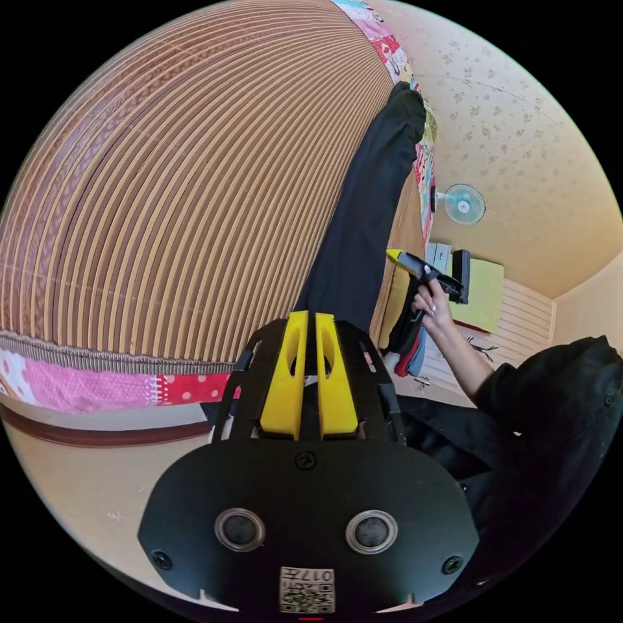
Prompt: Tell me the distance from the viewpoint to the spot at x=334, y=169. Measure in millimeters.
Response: 208

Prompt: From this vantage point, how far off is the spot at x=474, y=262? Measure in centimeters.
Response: 195.2

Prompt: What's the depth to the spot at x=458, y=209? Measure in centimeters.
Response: 107.7

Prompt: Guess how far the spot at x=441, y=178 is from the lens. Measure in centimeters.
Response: 112.6

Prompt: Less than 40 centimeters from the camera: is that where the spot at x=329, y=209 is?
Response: Yes

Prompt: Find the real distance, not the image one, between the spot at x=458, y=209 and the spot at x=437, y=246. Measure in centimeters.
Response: 118.7

